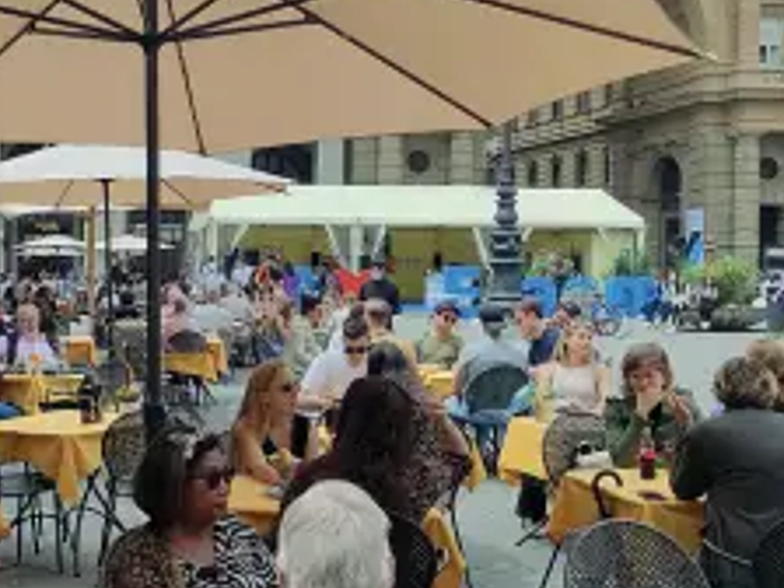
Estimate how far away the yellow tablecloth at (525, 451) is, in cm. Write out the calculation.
Opposite edges: (514, 417), (514, 485)
Physical size: about 36.6 cm
Size in the image = 485 - 417 = 68 px
Focal length: about 1490 px
Depth = focal length * physical size / size in the image = 1490 * 36.6 / 68 = 802.0 cm
